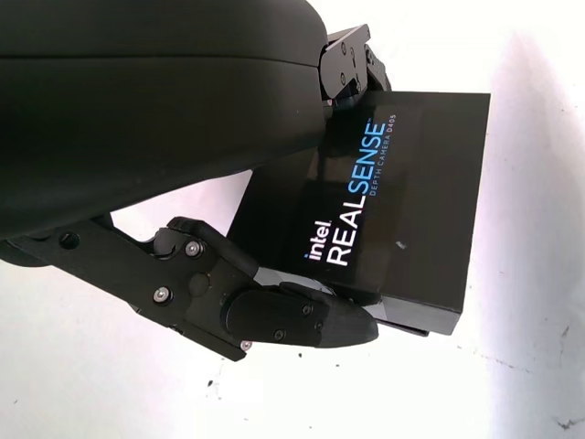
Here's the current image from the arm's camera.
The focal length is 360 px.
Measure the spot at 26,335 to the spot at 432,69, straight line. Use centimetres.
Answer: 34.6 centimetres.
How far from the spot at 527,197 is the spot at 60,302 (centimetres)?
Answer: 32.9 centimetres.
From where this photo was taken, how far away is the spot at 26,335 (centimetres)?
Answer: 23.9 centimetres.
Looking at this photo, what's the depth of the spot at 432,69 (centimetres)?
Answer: 27.1 centimetres.
